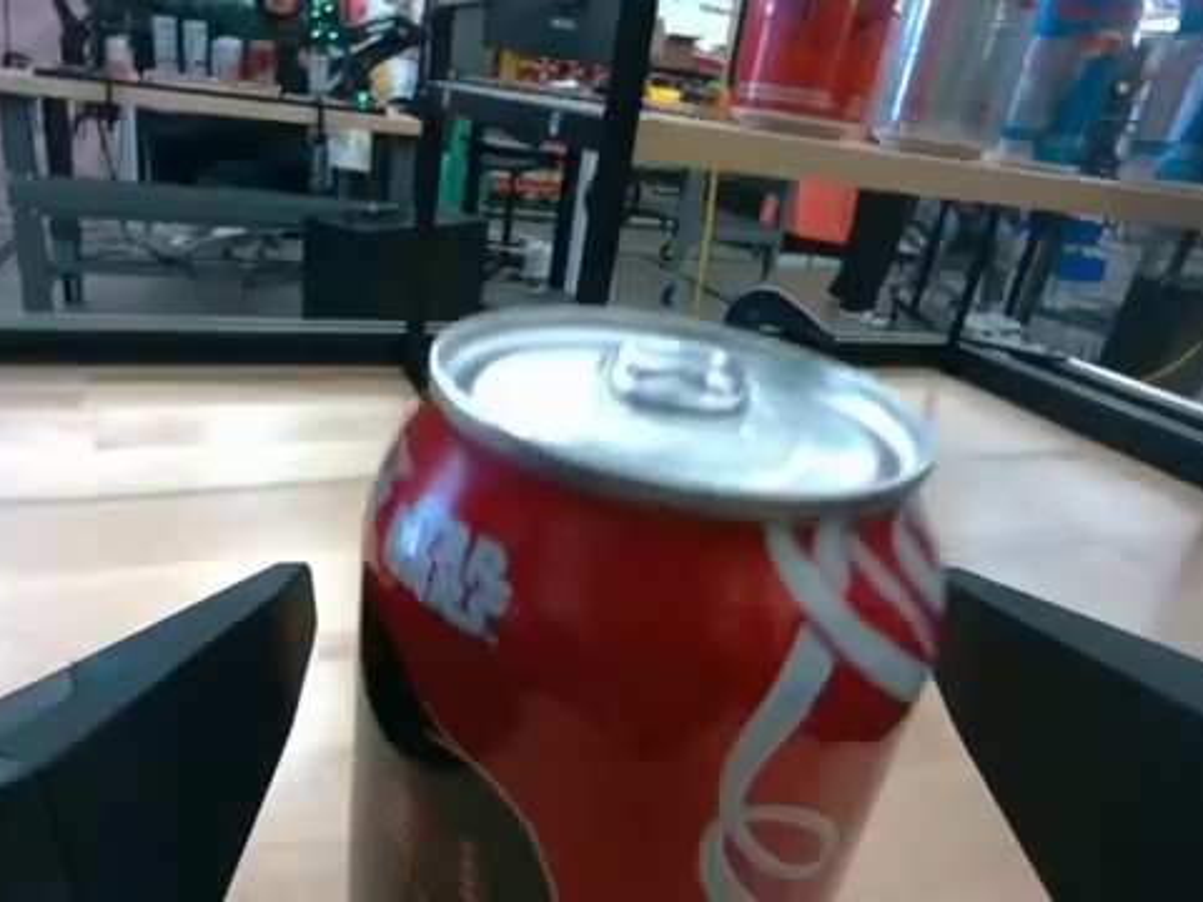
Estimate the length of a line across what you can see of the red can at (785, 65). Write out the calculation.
True span: about 4.8 cm
Endpoints: (734, 64), (837, 68)
Apparent span = sqrt((837 - 734)^2 + (68 - 64)^2) = 103 px
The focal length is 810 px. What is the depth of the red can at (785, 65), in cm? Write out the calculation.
Depth = focal length * true span / apparent span = 810 * 4.8 / 103 = 37.7 cm
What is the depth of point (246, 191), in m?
2.96
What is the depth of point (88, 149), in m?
3.09
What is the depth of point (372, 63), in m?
3.08
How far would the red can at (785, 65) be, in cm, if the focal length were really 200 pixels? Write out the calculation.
Depth = focal length * true span / apparent span = 200 * 4.8 / 103 = 9.3 cm
